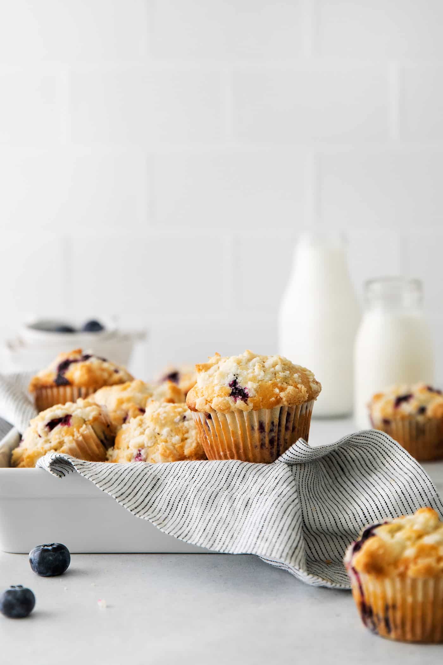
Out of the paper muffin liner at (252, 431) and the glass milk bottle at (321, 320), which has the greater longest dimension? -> the glass milk bottle
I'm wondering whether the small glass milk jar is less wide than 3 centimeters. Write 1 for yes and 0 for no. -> 0
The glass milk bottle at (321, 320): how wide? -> 6.9 centimeters
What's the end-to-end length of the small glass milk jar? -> 12.2 centimeters
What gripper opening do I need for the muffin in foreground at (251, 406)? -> 7.5 centimeters
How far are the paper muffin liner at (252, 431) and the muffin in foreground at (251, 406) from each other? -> 1.8 centimeters
